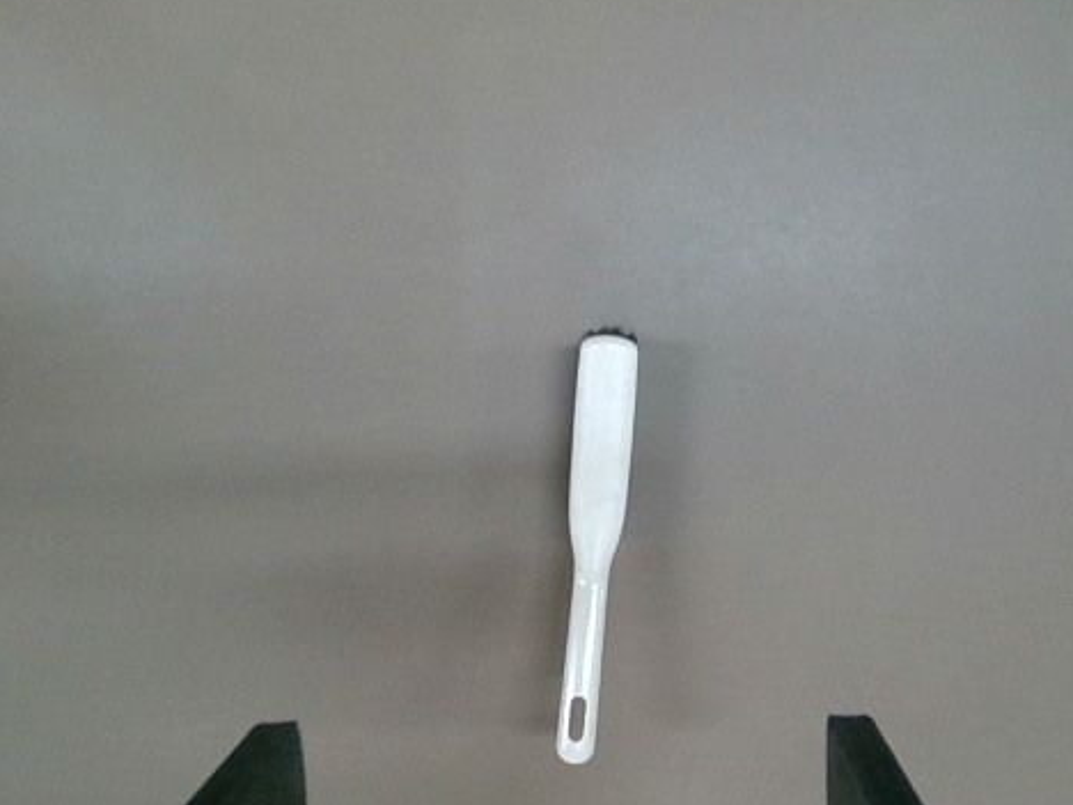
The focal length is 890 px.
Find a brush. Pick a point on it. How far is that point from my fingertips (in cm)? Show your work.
Where the fingertips would meet: at (566, 732), depth ≈ 16.4 cm
Brush: at (599, 450), depth ≈ 58.3 cm
Forward = object depth - fingertip depth = 58.3 - 16.4 = 41.9 cm
Right of the fingertips ≈ -0.6 cm
Down from the fingertips ≈ -3.3 cm
Distance = √(forward² + right² + down²) = √(41.9² + (-0.6)² + (-3.3)²) = 42.0 cm
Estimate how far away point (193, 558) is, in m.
0.640
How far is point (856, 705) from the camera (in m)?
0.648
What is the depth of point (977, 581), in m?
0.638
